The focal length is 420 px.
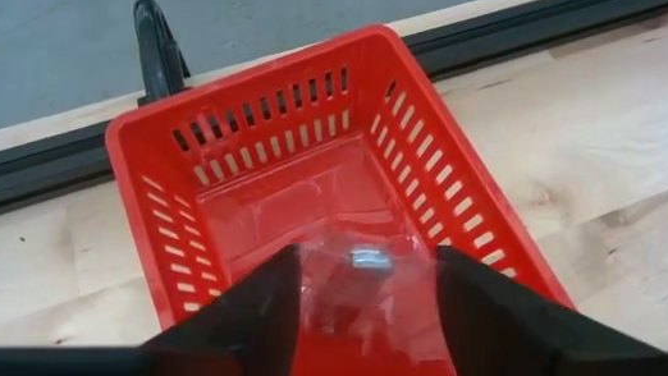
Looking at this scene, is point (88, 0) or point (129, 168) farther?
point (88, 0)

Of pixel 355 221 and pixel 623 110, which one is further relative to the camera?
pixel 623 110

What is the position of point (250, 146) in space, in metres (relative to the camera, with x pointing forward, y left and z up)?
(0.178, 0.036, 0.018)

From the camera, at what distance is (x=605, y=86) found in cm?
22.1

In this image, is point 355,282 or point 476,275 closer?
point 476,275

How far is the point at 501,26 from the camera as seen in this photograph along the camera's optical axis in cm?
21.6

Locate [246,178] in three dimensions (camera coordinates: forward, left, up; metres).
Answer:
(0.191, 0.040, 0.004)

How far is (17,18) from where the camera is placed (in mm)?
1327

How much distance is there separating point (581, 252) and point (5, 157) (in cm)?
26.0

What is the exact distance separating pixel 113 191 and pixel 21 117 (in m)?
1.297

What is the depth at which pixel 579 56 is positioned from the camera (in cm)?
22.8

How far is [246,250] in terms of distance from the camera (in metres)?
0.181

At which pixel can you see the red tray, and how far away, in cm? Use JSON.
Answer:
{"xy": [307, 148], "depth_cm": 19.6}

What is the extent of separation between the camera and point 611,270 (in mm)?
184

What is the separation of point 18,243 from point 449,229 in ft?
0.613

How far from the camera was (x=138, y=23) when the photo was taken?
0.181m

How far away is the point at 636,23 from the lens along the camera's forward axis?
0.779 feet

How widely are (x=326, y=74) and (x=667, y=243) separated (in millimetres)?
175
